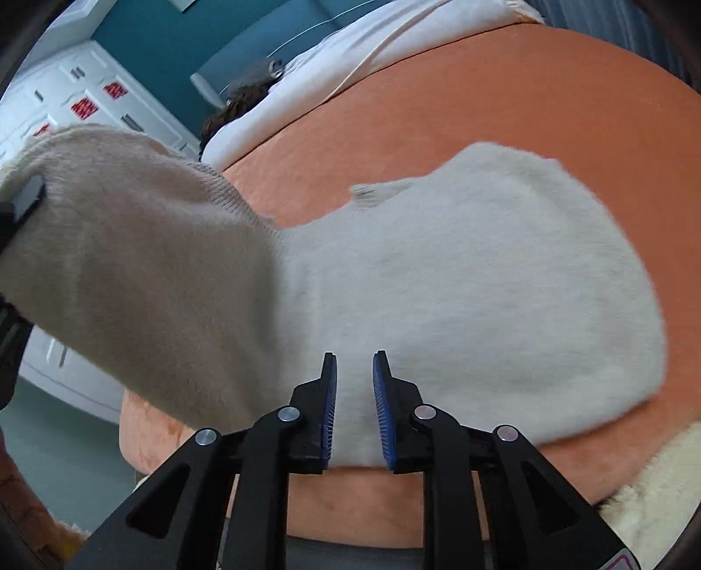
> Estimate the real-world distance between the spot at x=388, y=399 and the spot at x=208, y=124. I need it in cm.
It comes to 136.9 centimeters.
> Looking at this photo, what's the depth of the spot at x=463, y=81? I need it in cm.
Roughly 36.3 centimeters from the viewpoint.
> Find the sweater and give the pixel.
x=482, y=285
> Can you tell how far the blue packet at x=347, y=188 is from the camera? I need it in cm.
There isn't a blue packet in this view.
